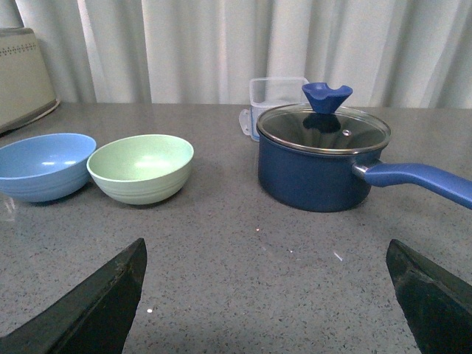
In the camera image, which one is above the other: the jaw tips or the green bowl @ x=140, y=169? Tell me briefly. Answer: In the camera image, the green bowl @ x=140, y=169 is above the jaw tips.
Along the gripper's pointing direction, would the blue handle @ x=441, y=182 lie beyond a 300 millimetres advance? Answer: No
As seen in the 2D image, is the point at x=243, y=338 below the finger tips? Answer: Yes.
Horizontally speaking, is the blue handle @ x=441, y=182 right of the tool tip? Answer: Yes
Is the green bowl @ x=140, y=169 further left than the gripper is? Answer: Yes
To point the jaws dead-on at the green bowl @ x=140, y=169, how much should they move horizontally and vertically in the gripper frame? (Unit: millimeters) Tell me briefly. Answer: Move 148 millimetres left and 129 millimetres down.
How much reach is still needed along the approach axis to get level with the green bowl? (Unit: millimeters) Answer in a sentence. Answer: The along-axis distance from the fingertips to the green bowl works out to 301 millimetres.
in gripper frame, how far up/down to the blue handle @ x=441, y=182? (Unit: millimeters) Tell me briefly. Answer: You'd move 56 millimetres down.
